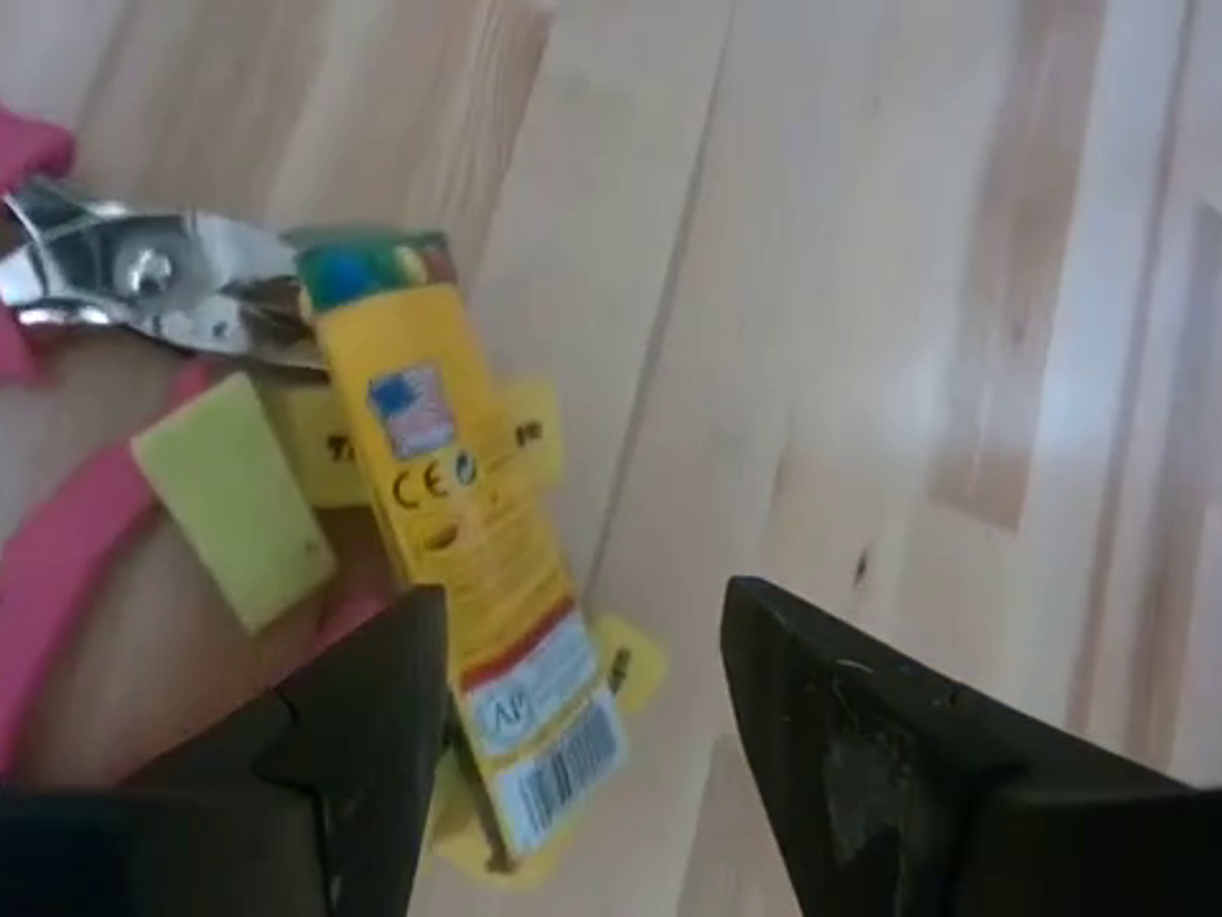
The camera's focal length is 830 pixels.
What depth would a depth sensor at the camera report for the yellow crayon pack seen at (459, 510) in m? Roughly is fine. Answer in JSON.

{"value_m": 0.14}

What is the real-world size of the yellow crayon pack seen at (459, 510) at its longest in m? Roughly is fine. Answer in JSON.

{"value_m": 0.11}

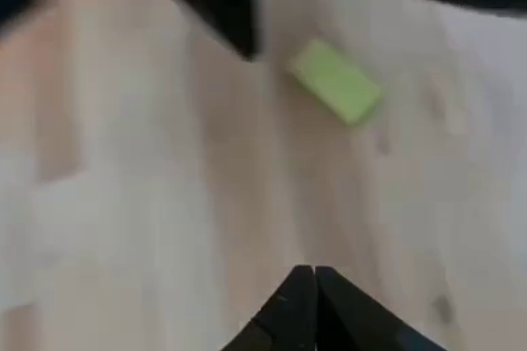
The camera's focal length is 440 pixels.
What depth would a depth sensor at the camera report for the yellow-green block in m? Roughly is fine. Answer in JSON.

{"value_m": 0.22}

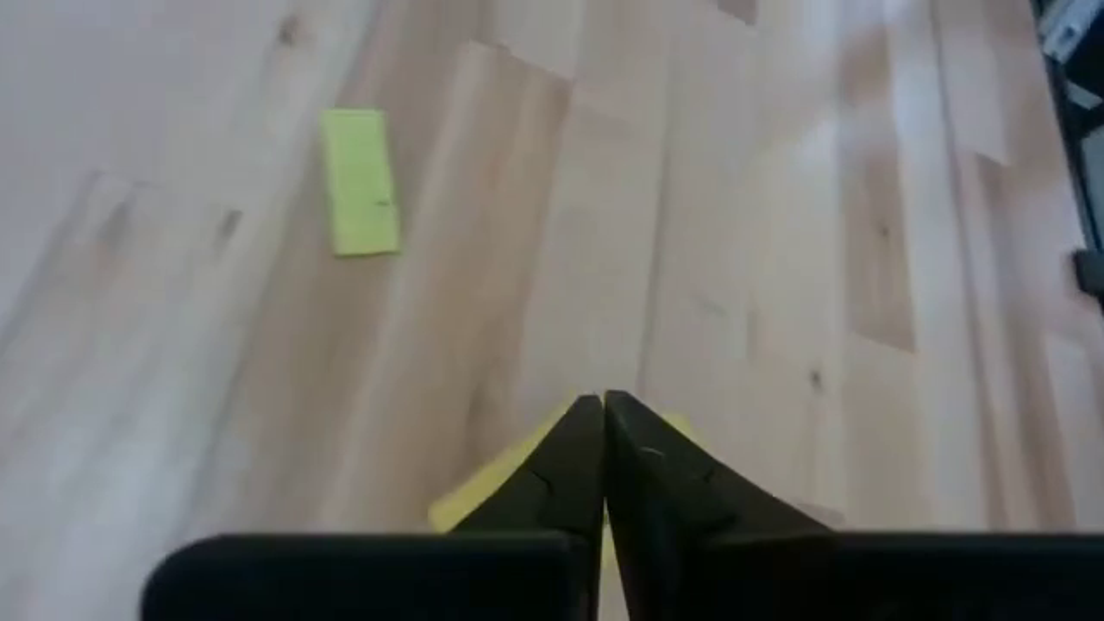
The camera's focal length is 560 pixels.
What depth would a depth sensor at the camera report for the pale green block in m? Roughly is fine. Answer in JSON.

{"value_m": 0.18}

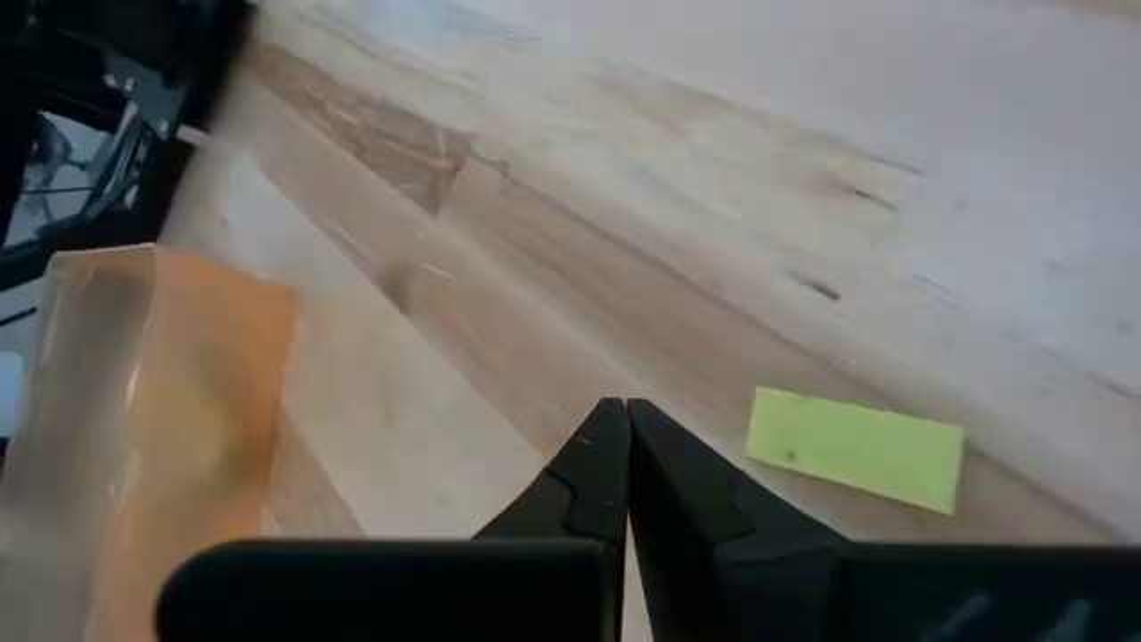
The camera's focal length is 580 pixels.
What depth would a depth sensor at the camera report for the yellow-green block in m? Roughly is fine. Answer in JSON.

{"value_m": 0.14}

